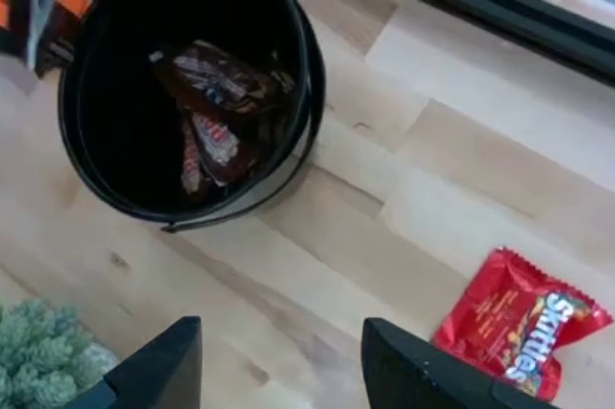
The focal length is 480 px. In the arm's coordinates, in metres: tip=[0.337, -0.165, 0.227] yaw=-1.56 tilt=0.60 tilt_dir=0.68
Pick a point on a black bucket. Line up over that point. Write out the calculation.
Black bucket: at (121, 132)
Where the gripper would land: (397, 322)
Error right in the picture ≈ -0.161 m
Error up in the picture ≈ 0.122 m
Picture right, in the arm's axes = (cos(yaw), sin(yaw)) = (cos(-1.56), sin(-1.56)) = (0.011, -1.000)
Picture up, in the arm's axes = (-sin(yaw), cos(yaw)) = (1.000, 0.011)
Move = error right * picture right + error up * picture up = -0.161 * (0.011, -1.000) + 0.122 * (1.000, 0.011) = (0.120, 0.162) m
Goal = tip + move = (0.337, -0.165) + (0.120, 0.162) = (0.457, -0.003) m
Length of the move = sqrt(0.120^2 + 0.162^2) = 0.202 m
Lined up to begin with (within 0.02 m)? 0.202 >= 0.02, so no
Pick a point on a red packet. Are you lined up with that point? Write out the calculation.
Red packet: at (522, 315)
Where the gripper would land: (397, 322)
Error right in the picture ≈ 0.072 m
Error up in the picture ≈ 0.005 m
Picture right, in the arm's axes = (cos(yaw), sin(yaw)) = (cos(-1.56), sin(-1.56)) = (0.011, -1.000)
Picture up, in the arm's axes = (-sin(yaw), cos(yaw)) = (1.000, 0.011)
Move = error right * picture right + error up * picture up = 0.072 * (0.011, -1.000) + 0.005 * (1.000, 0.011) = (0.006, -0.072) m
Goal = tip + move = (0.337, -0.165) + (0.006, -0.072) = (0.343, -0.237) m
Length of the move = sqrt(0.006^2 + (-0.072)^2) = 0.072 m
Lined up (within 0.02 m)? 0.072 >= 0.02, so no
